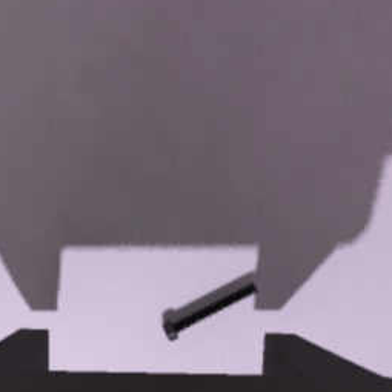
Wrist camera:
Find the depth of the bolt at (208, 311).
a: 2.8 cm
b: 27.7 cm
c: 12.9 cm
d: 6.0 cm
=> c: 12.9 cm
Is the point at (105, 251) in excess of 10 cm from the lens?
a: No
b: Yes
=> b: Yes
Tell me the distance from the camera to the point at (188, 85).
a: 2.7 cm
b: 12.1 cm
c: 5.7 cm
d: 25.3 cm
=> b: 12.1 cm
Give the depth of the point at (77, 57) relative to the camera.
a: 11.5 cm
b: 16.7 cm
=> a: 11.5 cm
